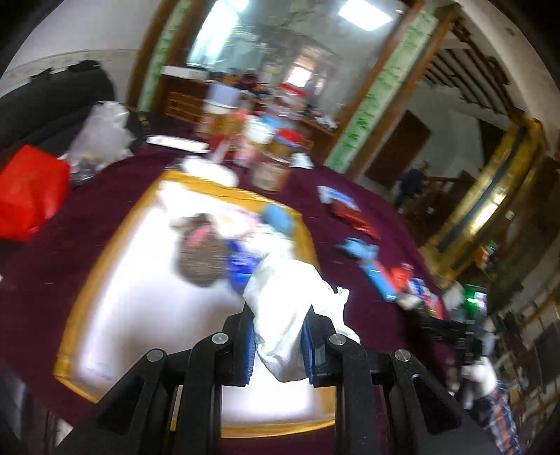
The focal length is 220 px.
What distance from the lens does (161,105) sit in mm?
1096

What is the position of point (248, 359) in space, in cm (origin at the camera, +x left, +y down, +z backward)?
(1.1, 4.5, -7.3)

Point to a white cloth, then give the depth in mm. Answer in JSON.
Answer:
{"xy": [287, 308], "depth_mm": 103}

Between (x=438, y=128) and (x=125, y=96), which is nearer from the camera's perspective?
(x=125, y=96)

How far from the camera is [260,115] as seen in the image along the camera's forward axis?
50.4cm

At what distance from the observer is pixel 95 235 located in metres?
0.198

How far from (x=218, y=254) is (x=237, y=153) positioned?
1.096 feet

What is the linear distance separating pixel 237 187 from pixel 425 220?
3.740 m

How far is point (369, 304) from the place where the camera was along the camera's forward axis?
1.123ft

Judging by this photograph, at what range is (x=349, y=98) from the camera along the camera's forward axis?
3.755ft

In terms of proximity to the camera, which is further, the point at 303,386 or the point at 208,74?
the point at 208,74

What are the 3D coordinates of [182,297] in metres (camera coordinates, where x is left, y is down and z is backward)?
(0.100, 0.060, -0.208)

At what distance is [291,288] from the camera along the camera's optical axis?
11.0 centimetres

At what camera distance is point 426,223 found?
3006 millimetres

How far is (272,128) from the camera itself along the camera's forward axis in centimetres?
49.7

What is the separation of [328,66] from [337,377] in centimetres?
154.8

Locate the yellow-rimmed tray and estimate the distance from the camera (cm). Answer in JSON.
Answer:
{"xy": [104, 259], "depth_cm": 16.0}

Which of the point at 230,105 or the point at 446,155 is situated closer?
the point at 230,105

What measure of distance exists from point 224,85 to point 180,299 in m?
0.458
